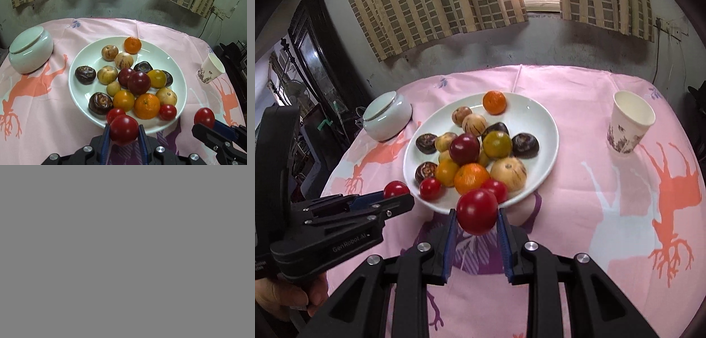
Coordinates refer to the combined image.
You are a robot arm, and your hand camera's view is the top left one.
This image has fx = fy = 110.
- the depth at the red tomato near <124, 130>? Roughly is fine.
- 11 cm
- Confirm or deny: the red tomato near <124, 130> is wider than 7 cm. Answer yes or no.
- No
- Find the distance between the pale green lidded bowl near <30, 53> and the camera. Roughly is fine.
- 18 cm
